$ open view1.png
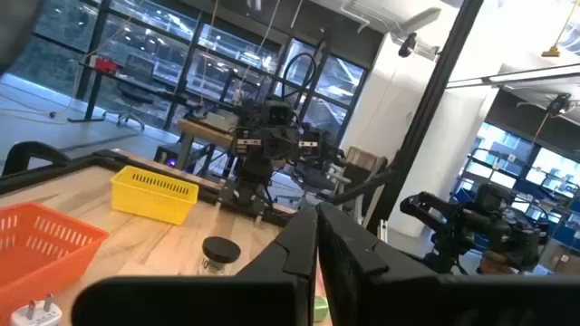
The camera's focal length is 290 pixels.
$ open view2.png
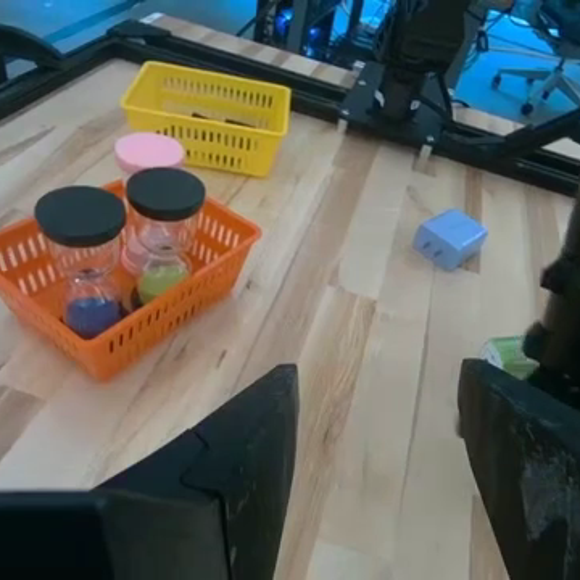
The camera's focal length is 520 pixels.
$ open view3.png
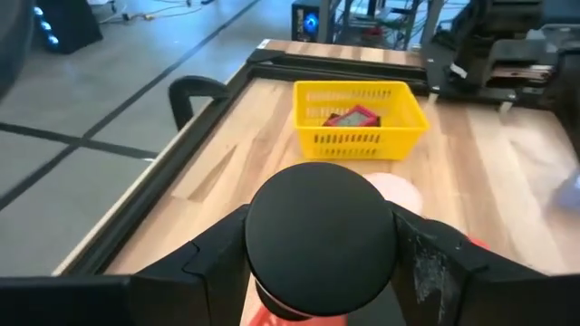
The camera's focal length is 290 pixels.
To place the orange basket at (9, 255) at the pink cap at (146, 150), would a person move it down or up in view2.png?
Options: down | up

up

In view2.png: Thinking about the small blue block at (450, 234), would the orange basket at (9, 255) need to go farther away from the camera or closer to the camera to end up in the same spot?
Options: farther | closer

farther

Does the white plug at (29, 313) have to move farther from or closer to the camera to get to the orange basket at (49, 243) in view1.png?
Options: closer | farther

farther

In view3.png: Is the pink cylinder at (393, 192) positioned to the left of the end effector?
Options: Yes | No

No

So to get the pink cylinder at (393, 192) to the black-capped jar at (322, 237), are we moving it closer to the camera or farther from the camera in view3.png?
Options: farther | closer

closer

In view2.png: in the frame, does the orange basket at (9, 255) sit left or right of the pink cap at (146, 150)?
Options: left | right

left

